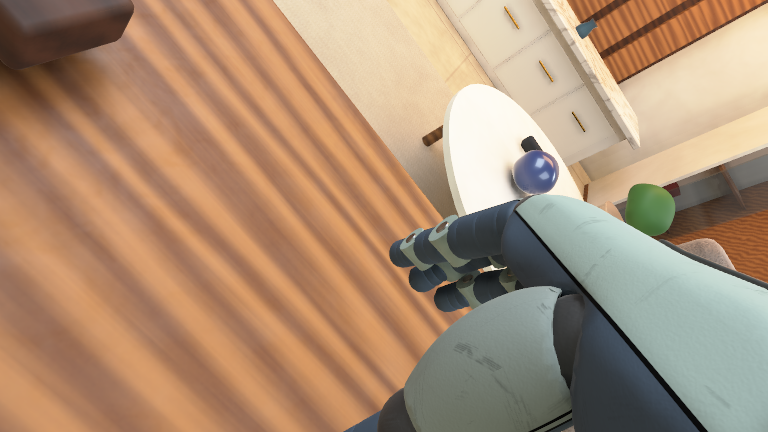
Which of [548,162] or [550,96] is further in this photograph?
[550,96]

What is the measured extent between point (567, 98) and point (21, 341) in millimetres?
3409

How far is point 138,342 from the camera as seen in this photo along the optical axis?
0.344 meters

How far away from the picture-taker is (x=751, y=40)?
3.179 meters

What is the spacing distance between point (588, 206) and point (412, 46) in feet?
8.799

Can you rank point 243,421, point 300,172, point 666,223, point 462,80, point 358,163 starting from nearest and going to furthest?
point 243,421
point 300,172
point 358,163
point 666,223
point 462,80

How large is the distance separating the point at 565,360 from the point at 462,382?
1.8cm

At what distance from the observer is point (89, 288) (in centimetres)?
33.4

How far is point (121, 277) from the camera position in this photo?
35.3cm

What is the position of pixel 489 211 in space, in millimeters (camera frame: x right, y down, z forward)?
(32, -1, 133)

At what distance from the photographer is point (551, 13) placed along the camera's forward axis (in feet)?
9.422

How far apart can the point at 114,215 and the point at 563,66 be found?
128.08 inches

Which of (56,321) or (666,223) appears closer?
(56,321)

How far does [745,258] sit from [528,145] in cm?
195.9

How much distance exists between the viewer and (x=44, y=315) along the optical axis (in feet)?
1.015

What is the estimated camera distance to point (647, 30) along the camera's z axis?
10.865 feet

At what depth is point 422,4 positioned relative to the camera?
117.43 inches

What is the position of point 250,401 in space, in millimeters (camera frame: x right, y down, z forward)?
(-117, 162, 387)

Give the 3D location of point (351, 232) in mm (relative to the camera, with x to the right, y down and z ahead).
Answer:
(-41, 21, 554)

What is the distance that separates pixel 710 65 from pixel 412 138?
2.704 metres

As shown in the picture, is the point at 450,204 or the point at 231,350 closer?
the point at 231,350

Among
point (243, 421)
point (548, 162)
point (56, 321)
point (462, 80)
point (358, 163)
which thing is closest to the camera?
point (56, 321)

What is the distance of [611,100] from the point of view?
9.904 ft
